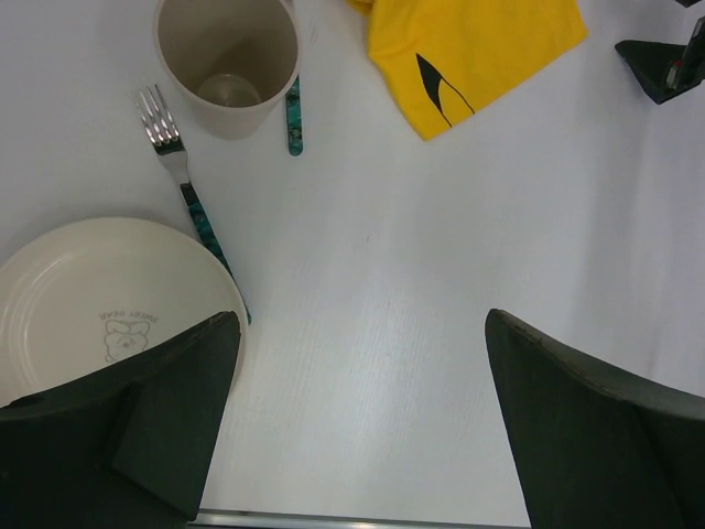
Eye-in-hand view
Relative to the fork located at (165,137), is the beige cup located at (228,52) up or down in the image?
Up
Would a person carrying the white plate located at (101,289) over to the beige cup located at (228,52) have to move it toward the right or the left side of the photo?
Right
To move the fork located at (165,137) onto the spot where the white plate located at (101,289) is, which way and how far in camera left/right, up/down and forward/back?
4.7cm to the left, then 12.9cm down, then 1.4cm back
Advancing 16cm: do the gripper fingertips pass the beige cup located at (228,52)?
Nope
